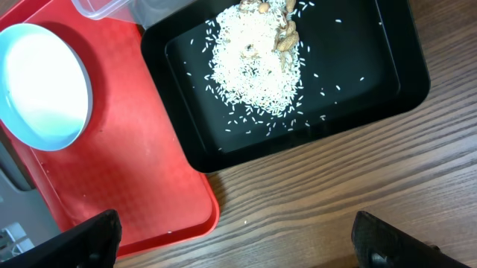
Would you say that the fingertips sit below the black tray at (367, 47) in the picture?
yes
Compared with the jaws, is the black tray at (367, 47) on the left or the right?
right
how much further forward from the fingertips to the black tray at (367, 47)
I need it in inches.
8.2
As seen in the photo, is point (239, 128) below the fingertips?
no
